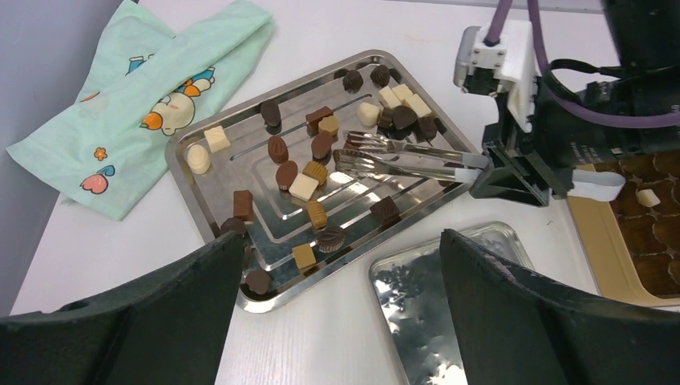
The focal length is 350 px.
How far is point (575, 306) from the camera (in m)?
0.07
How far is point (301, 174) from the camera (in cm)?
41.8
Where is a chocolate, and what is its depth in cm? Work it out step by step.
Pixel: (286, 172)
Edges: (279, 189), (292, 161)
Apparent size = sqrt((292 - 279)^2 + (189 - 161)^2) = 31 px
Real size: about 3.8 cm
Depth = focal length * real size / apparent size = 350 * 3.8 / 31 = 42.9 cm
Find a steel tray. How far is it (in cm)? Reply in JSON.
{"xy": [241, 170], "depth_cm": 43.3}
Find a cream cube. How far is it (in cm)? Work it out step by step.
Pixel: (414, 102)
Edges: (408, 97), (427, 115)
Apparent size = sqrt((427 - 408)^2 + (115 - 97)^2) = 26 px
Real size: about 3.7 cm
Depth = focal length * real size / apparent size = 350 * 3.7 / 26 = 49.8 cm
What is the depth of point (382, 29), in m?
0.55
